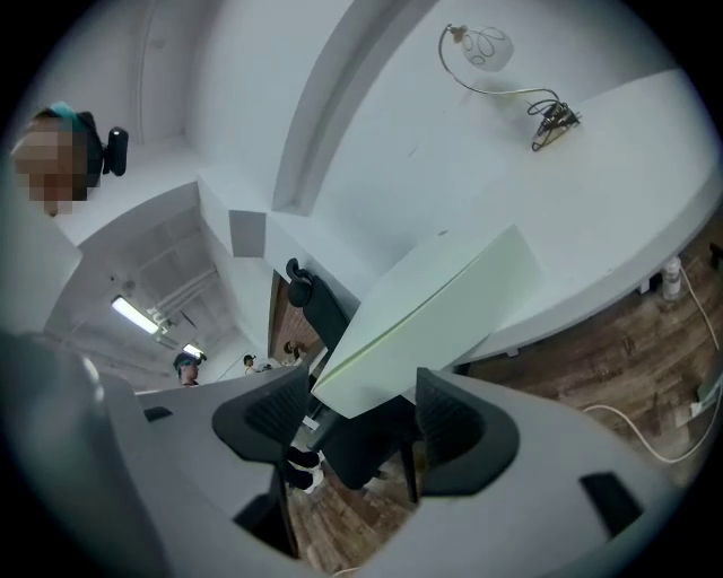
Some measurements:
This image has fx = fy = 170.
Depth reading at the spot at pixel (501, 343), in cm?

12.1

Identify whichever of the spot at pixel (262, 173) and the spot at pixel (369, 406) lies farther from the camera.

spot at pixel (262, 173)

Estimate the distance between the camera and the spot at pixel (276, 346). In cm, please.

337.9

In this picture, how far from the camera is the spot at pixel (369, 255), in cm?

88.1

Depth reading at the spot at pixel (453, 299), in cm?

12.1

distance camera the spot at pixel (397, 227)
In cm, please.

71.9

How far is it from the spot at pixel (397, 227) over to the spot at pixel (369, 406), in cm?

69.4

